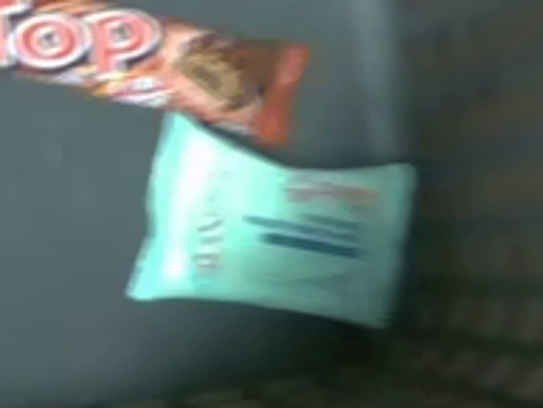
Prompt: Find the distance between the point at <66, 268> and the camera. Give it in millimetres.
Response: 409 mm

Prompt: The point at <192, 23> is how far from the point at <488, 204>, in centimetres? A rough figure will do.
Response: 16 cm

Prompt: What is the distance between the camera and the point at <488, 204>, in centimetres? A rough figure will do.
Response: 43 cm

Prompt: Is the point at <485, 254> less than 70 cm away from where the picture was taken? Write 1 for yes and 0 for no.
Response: 1

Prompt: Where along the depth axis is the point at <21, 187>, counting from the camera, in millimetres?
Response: 405 mm

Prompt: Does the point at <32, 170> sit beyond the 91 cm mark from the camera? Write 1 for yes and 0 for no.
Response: 0

